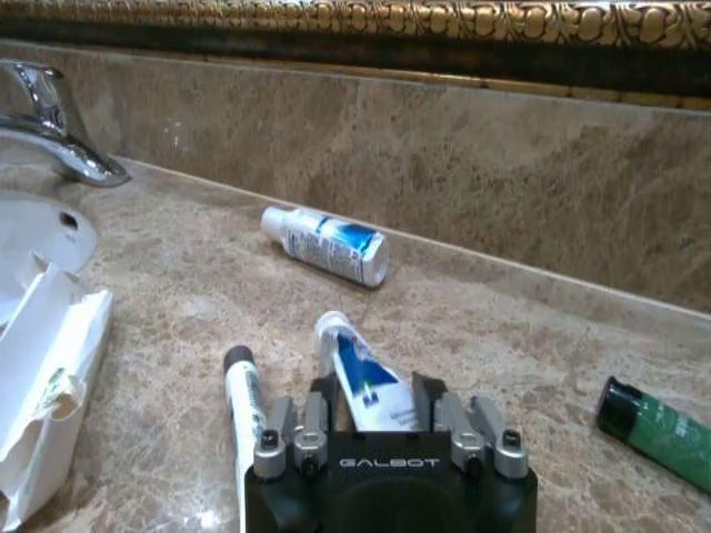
<question>How much distance lies between pixel <30, 505> and the small tube @ <358, 386>, point to point?</question>
<answer>168 mm</answer>
<question>Estimate, in the real 3D scene, the distance from pixel <524, 485> to pixel <532, 205>.</question>
<answer>266 mm</answer>
<question>depth from camera for pixel <398, 415></question>
<answer>192 mm</answer>
<question>Range to the small tube @ <358, 386>?</question>
<answer>206 mm</answer>
<question>What's the straight distance from pixel <496, 472> over to pixel <480, 72>?</question>
<answer>284 mm</answer>
<question>What depth would a depth sensor at the camera report for pixel <49, 353>?</question>
<answer>244 mm</answer>
<question>Which lies at the greater depth: pixel <496, 472> or pixel <30, 505>?</question>
<answer>Pixel <30, 505></answer>
<question>What distance is pixel <532, 205> from the camera at?</question>
<answer>341 mm</answer>
